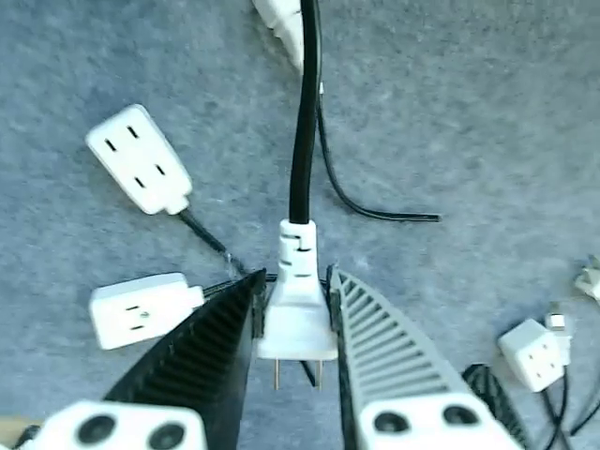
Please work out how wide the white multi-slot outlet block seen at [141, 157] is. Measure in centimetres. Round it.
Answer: approximately 3 centimetres
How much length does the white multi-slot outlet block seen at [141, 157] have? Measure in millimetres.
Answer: approximately 54 millimetres
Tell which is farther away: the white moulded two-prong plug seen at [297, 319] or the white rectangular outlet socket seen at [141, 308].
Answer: the white rectangular outlet socket
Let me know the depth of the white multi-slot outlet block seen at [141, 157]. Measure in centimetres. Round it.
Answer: approximately 21 centimetres
